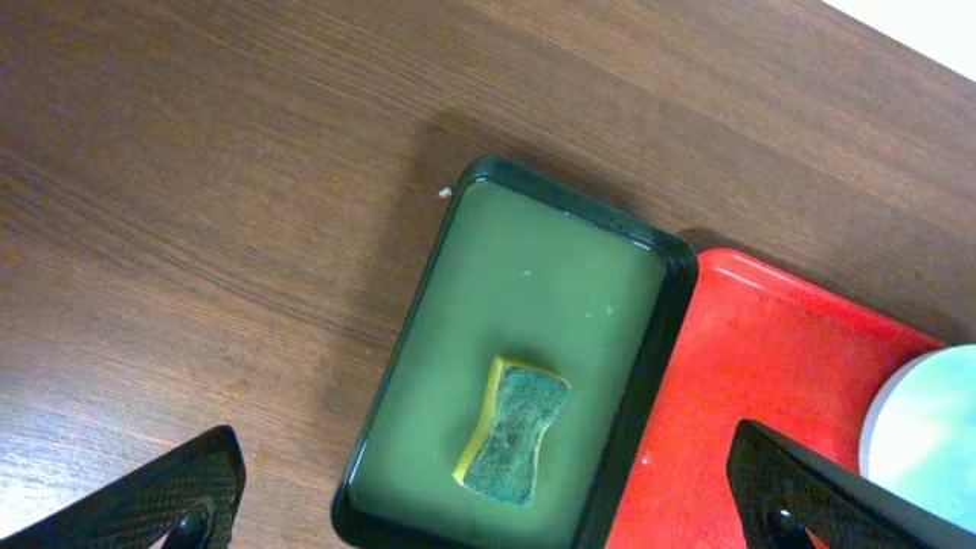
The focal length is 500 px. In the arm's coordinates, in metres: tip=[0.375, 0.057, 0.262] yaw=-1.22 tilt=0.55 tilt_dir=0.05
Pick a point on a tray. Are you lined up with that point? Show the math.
Tray: at (787, 357)
Where the gripper would land: (422, 344)
Gap right in the picture ≈ 0.305 m
Gap up in the picture ≈ -0.014 m
Picture right, in the arm's axes = (cos(yaw), sin(yaw)) = (cos(-1.22), sin(-1.22)) = (0.344, -0.939)
Picture up, in the arm's axes = (-sin(yaw), cos(yaw)) = (0.939, 0.344)
Move = gap right × picture right + gap up × picture up = 0.305 × (0.344, -0.939) + (-0.014) × (0.939, 0.344) = (0.092, -0.291) m
Goal = tip + move = (0.375, 0.057) + (0.092, -0.291) = (0.467, -0.234) m
Distance to move = √(0.092² + (-0.291)²) = 0.305 m
Lined up (within 0.02 m)? 0.305 ≥ 0.02, so no
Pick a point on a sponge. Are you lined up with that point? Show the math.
Sponge: at (526, 394)
Where the gripper would land: (422, 344)
Gap right in the picture ≈ 0.071 m
Gap up in the picture ≈ -0.033 m
Picture right, in the arm's axes = (cos(yaw), sin(yaw)) = (cos(-1.22), sin(-1.22)) = (0.344, -0.939)
Picture up, in the arm's axes = (-sin(yaw), cos(yaw)) = (0.939, 0.344)
Move = gap right × picture right + gap up × picture up = 0.071 × (0.344, -0.939) + (-0.033) × (0.939, 0.344) = (-0.007, -0.078) m
Goal = tip + move = (0.375, 0.057) + (-0.007, -0.078) = (0.368, -0.021) m
Distance to move = √((-0.007)² + (-0.078)²) = 0.078 m
Lined up (within 0.02 m)? 0.078 ≥ 0.02, so no
